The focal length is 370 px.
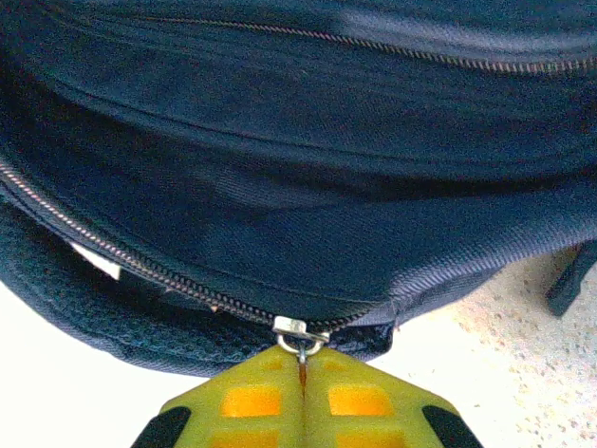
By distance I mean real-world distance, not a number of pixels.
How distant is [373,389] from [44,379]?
0.627 ft

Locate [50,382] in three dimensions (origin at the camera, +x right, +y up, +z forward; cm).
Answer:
(-12.6, -8.0, 18.6)

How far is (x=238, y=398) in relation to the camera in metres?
0.070

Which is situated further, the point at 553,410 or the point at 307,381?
the point at 553,410

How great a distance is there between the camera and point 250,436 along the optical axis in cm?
5.8

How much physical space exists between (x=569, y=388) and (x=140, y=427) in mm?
203

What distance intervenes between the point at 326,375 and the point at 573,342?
15.6 cm

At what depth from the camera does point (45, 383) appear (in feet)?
0.610

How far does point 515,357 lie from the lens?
0.558ft

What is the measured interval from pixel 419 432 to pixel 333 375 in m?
0.022

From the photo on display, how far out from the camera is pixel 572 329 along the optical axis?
170 millimetres

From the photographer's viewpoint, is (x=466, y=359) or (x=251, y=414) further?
(x=466, y=359)

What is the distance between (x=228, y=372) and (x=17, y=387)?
0.179 m

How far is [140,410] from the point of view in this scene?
18.0 cm

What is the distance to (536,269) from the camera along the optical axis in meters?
0.174

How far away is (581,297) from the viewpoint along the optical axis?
0.171 meters

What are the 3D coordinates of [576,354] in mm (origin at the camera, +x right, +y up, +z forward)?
(128, -60, 168)

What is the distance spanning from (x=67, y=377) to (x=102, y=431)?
32 millimetres

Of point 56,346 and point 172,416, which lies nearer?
point 172,416

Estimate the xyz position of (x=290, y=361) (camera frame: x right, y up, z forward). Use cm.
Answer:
(-0.2, -3.0, 8.1)

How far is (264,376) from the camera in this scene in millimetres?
74
